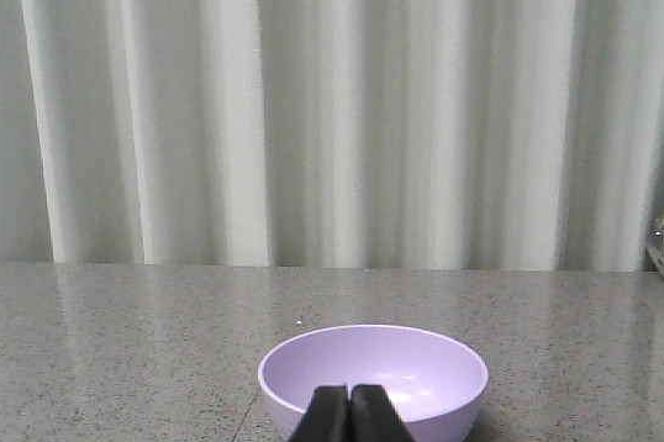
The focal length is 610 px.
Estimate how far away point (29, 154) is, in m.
0.821
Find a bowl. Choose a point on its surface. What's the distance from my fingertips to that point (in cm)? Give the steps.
Where the fingertips would meet: pixel (352, 430), depth ≈ 12.0 cm
Bowl: pixel (432, 377), depth ≈ 39.6 cm
Ahead = object depth - fingertip depth = 39.6 - 12.0 = 27.6 cm
Right of the fingertips ≈ 5.2 cm
Down from the fingertips ≈ 3.5 cm
Straight-line distance = √(ahead² + right² + down²) = √(27.6² + 5.2² + 3.5²) = 28.3 cm
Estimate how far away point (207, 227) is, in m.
0.824
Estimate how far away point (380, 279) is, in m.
0.728
